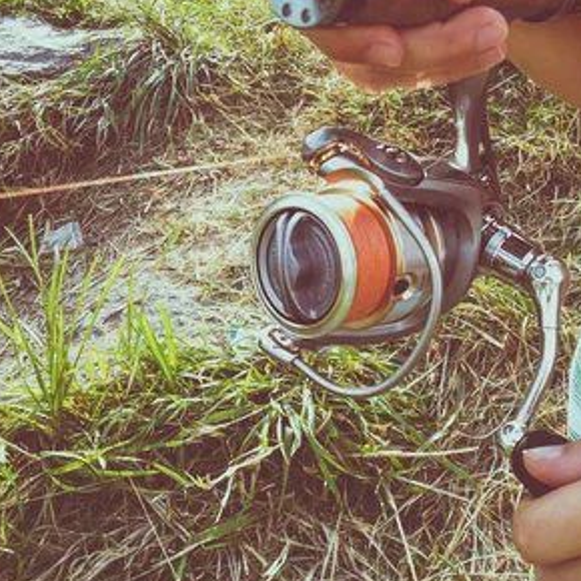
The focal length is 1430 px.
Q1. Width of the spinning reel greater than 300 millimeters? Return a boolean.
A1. false

